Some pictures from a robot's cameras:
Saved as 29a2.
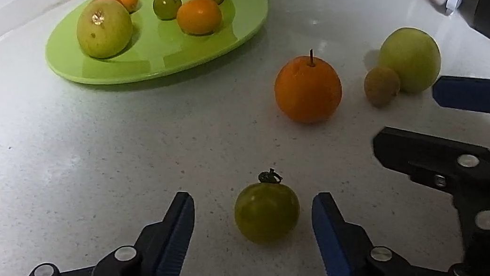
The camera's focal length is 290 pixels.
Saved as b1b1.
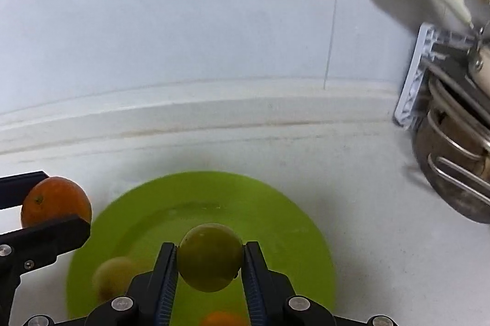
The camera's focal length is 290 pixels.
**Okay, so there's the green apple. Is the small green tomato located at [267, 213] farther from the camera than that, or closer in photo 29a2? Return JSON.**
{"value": "closer"}

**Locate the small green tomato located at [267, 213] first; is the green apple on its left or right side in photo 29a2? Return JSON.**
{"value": "right"}

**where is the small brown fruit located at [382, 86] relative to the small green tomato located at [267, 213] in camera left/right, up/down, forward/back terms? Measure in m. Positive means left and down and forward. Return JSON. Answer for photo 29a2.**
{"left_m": -0.079, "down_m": -0.061, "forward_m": 0.061}

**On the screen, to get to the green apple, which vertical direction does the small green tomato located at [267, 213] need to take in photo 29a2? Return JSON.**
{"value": "up"}

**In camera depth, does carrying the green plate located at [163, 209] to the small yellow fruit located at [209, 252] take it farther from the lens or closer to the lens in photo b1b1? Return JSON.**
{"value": "closer"}

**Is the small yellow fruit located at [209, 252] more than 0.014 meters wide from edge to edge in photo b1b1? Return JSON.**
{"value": true}

